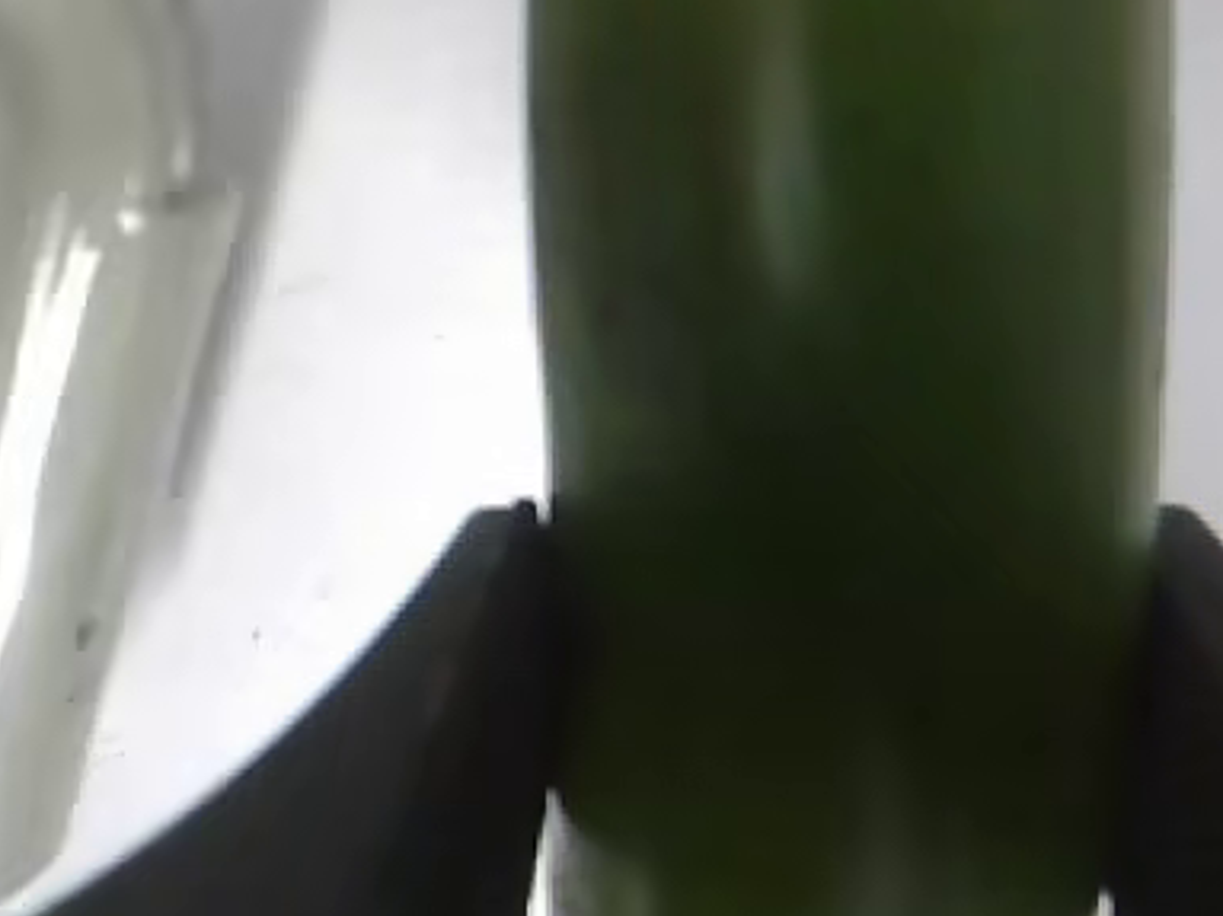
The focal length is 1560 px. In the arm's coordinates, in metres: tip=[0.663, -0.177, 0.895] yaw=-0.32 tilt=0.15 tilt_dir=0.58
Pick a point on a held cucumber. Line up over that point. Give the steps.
Held cucumber: at (844, 154)
Spot straight below the gripper: (832, 615)
Gap right in the image ≈ -0.001 m
Gap up in the image ≈ 0.042 m
Image right, in the arm's axes = (cos(yaw), sin(yaw)) = (cos(-0.32), sin(-0.32)) = (0.949, -0.315)
Image up, in the arm's axes = (-sin(yaw), cos(yaw)) = (0.315, 0.949)
Move = gap right * image right + gap up * image up = -0.001 * (0.949, -0.315) + 0.042 * (0.315, 0.949) = (0.012, 0.040) m
Goal = tip + move = (0.663, -0.177) + (0.012, 0.040) = (0.675, -0.137) m
Length of the move = sqrt(0.012^2 + 0.040^2) = 0.042 m
Lined up already (within 0.02 m)? 0.042 >= 0.02, so no
